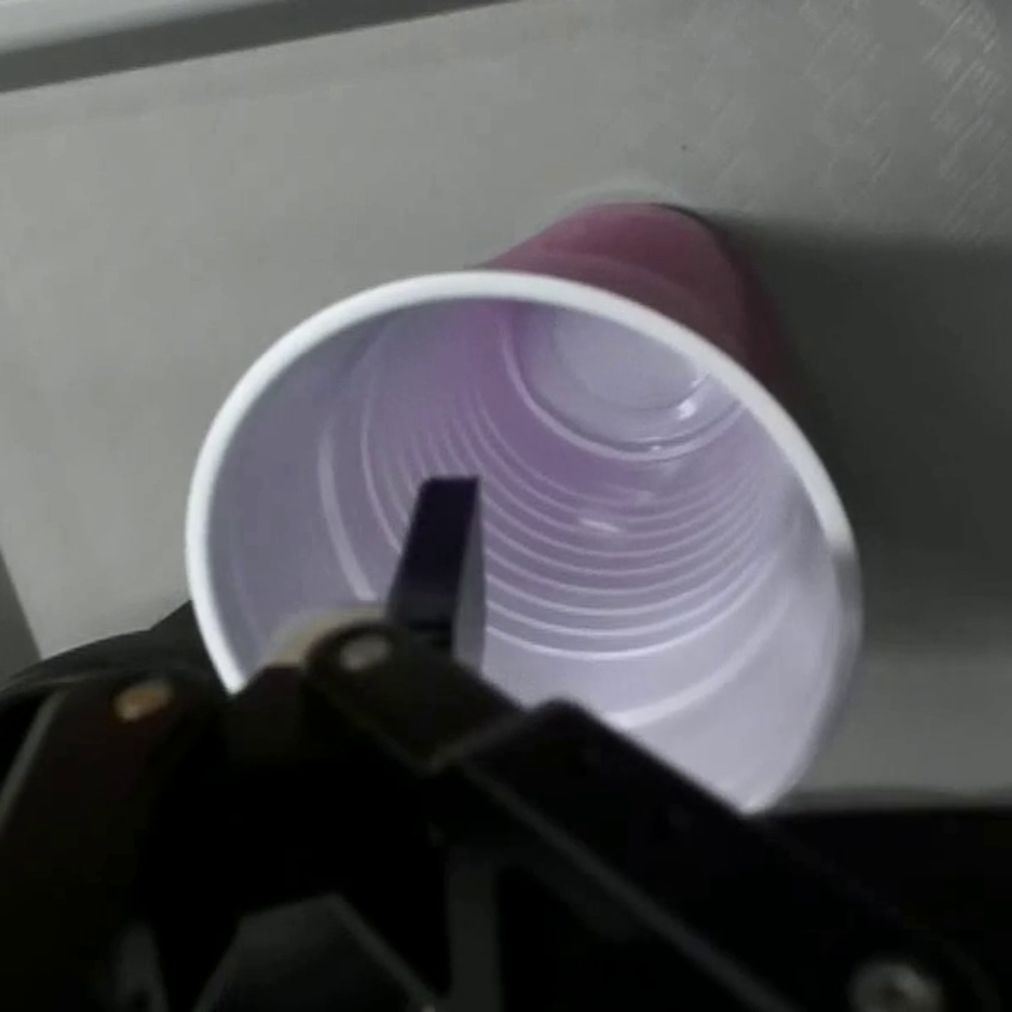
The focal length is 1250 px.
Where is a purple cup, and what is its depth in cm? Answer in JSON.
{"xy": [561, 371], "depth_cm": 27.9}
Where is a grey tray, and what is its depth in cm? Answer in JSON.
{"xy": [789, 31], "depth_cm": 25.0}
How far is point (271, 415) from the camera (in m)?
0.176
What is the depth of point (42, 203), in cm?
29.4
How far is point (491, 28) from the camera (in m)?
0.261
